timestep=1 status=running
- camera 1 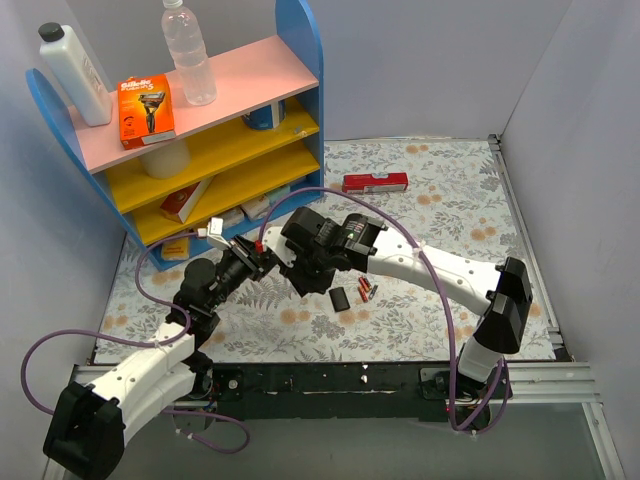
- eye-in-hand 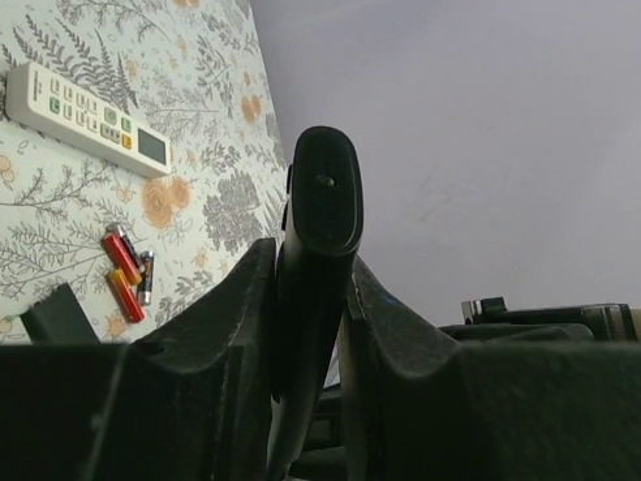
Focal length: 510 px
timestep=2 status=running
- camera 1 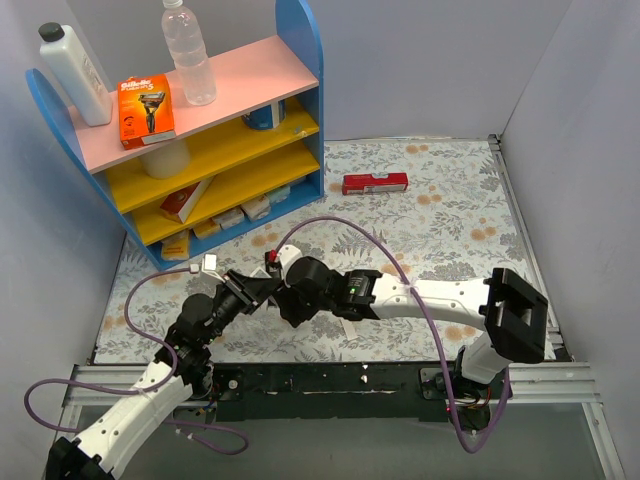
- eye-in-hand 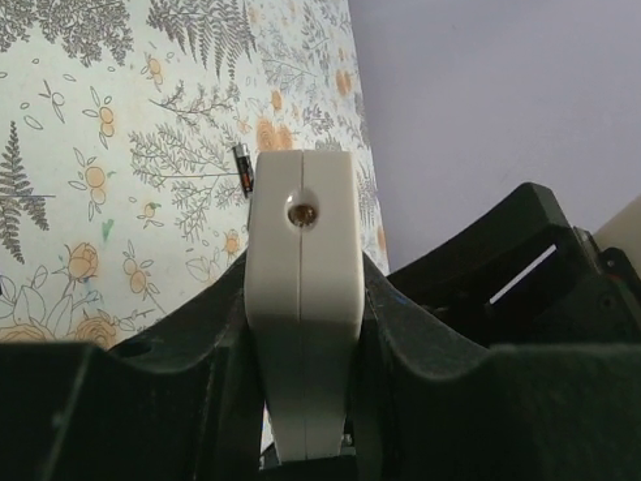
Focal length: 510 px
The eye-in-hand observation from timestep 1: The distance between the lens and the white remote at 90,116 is 35.3 cm.
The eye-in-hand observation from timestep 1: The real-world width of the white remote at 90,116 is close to 3.8 cm.
